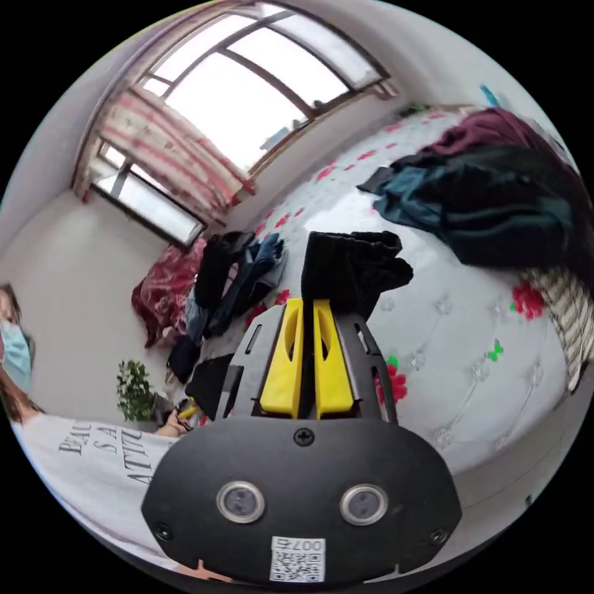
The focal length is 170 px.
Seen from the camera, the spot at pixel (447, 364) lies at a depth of 204 millimetres.
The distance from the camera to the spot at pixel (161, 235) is 1230 millimetres.
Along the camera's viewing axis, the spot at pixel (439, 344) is 229 millimetres out.
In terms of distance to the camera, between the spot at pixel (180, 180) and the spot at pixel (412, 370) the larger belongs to the spot at pixel (180, 180).
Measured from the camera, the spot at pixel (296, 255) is 706 millimetres away.
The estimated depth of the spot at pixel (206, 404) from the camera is 568 millimetres.
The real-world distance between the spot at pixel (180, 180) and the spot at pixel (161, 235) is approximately 546 millimetres.
